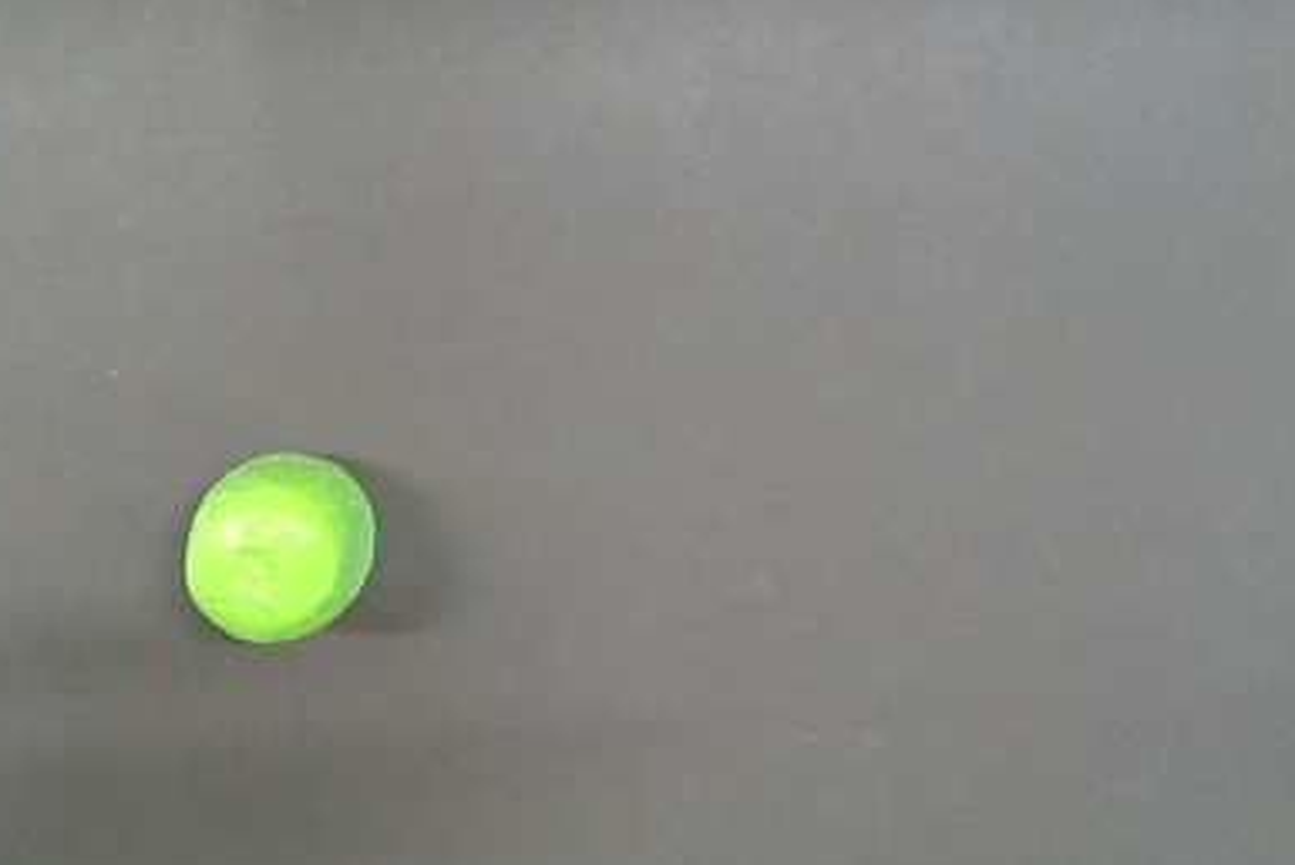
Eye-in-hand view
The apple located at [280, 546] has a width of 8.0cm.
